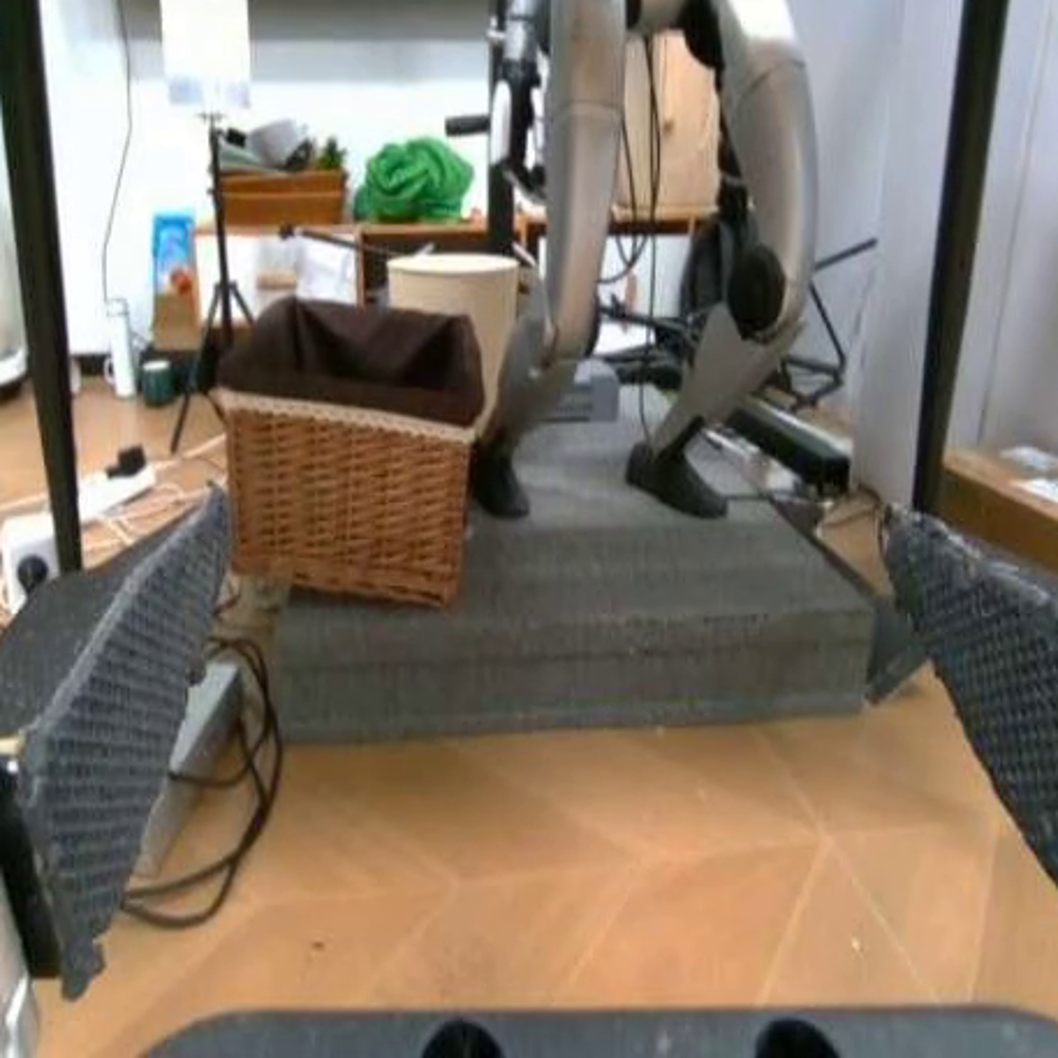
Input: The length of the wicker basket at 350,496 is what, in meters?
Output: Approximately 0.288m
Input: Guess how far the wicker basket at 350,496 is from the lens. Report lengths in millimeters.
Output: Approximately 928mm
